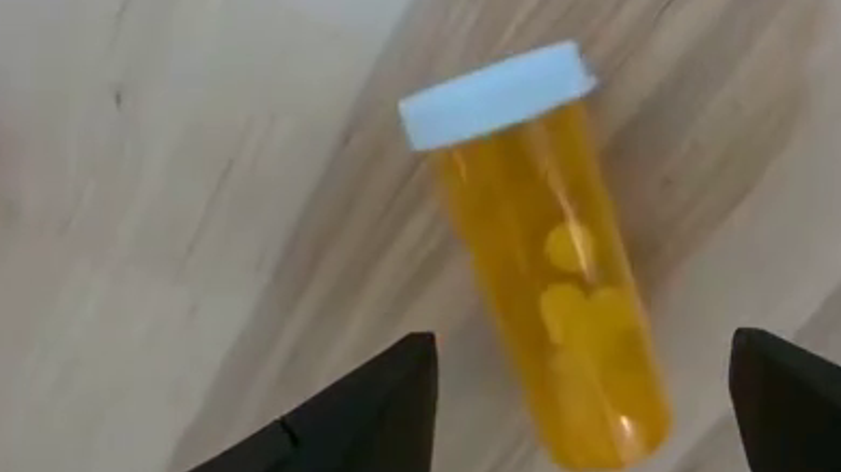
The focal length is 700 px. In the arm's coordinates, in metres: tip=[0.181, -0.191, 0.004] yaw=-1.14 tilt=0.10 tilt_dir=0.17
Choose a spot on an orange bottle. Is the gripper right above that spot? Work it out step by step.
Orange bottle: at (546, 279)
Where the gripper would land: (584, 362)
Gap right in the image ~ -0.006 m
Gap up in the image ~ 0.015 m
Image right, in the arm's axes = (cos(yaw), sin(yaw)) = (cos(-1.14), sin(-1.14)) = (0.418, -0.909)
Image up, in the arm's axes = (-sin(yaw), cos(yaw)) = (0.909, 0.418)
Move = gap right * image right + gap up * image up = -0.006 * (0.418, -0.909) + 0.015 * (0.909, 0.418) = (0.011, 0.012) m
Target = tip + move = (0.181, -0.191) + (0.011, 0.012) = (0.192, -0.179) m
Length of the move = sqrt(0.011**2 + 0.012**2) = 0.016 m
Lined up (within 0.02 m)? 0.016 < 0.02, so yes
